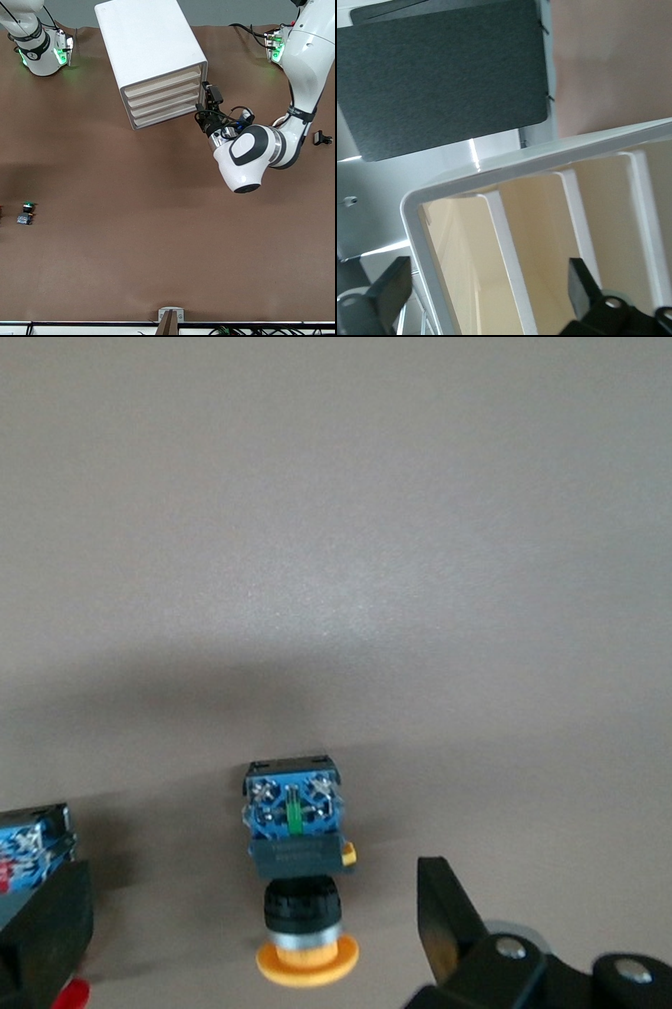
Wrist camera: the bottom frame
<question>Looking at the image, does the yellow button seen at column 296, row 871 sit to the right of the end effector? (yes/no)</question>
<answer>Yes.</answer>
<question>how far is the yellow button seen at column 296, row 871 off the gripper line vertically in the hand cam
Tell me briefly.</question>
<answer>Target offset 17 mm down.</answer>
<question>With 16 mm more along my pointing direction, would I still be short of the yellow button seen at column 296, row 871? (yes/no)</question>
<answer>Yes.</answer>
